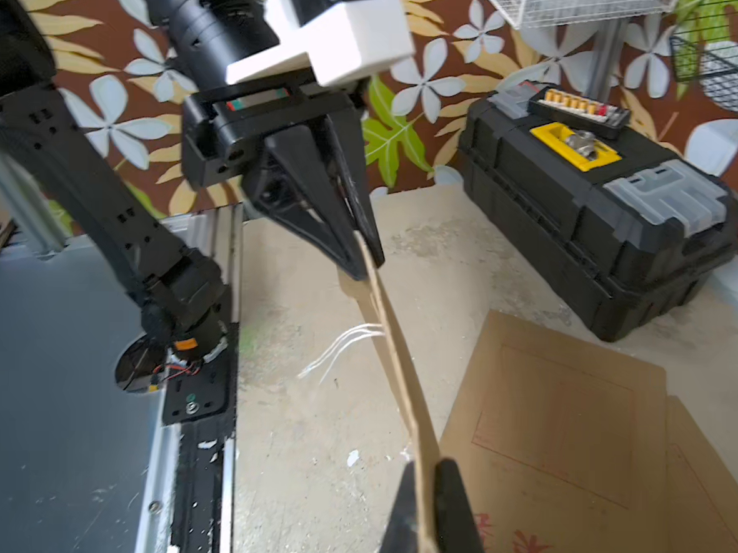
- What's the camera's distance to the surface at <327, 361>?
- Estimated at 23.0 inches.
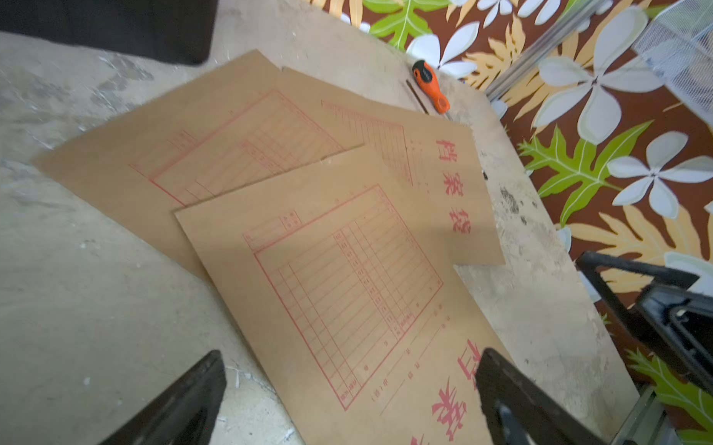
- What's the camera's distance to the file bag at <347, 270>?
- Estimated at 9.9 inches.
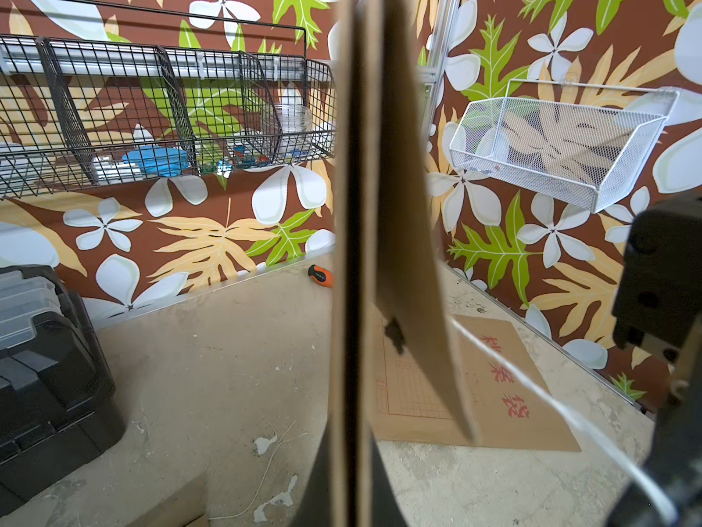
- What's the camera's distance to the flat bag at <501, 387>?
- Estimated at 20.0 inches.
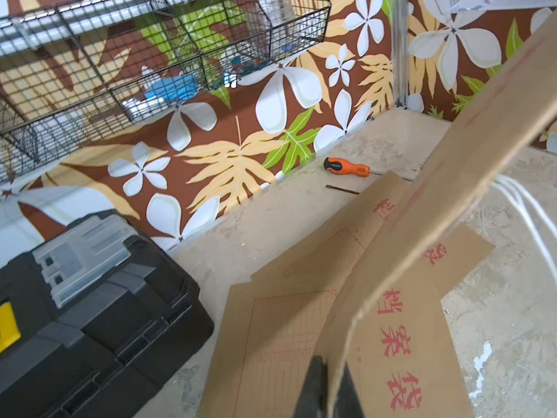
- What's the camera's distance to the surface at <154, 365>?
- Estimated at 16.8 inches.
